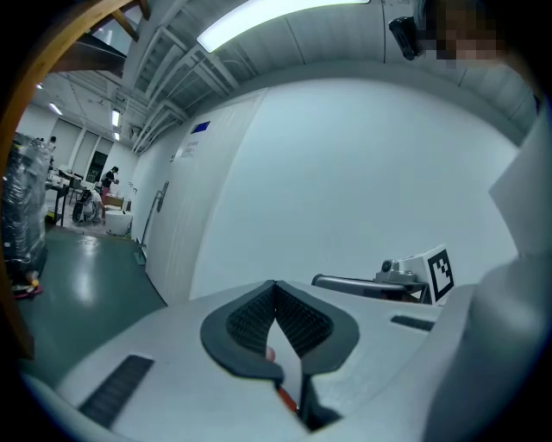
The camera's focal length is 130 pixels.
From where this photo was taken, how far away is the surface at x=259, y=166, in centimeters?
67.8cm.
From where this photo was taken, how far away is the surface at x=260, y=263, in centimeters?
57.5cm.
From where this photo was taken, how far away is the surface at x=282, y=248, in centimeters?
54.8cm.
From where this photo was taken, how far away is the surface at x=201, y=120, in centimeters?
112.9cm.
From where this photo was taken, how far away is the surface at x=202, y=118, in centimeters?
113.1cm.
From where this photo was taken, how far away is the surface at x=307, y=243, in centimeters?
51.1cm.
